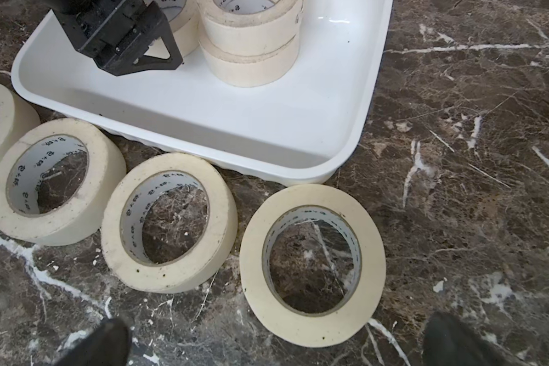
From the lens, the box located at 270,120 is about 340 millimetres away.
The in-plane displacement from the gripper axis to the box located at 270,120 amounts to 13 millimetres left and 32 millimetres down.
